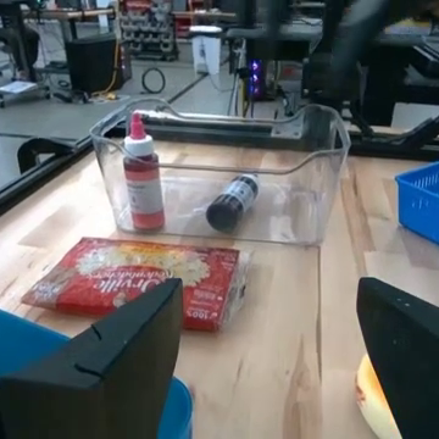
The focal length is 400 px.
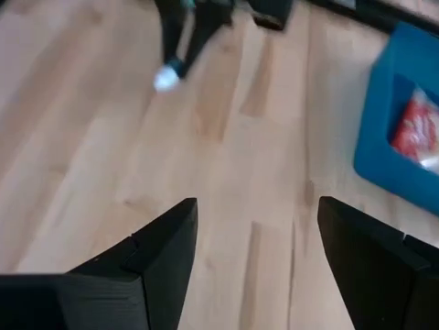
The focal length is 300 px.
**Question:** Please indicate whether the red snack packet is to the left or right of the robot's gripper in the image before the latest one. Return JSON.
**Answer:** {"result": "left"}

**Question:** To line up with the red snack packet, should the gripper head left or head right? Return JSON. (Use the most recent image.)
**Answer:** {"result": "right"}

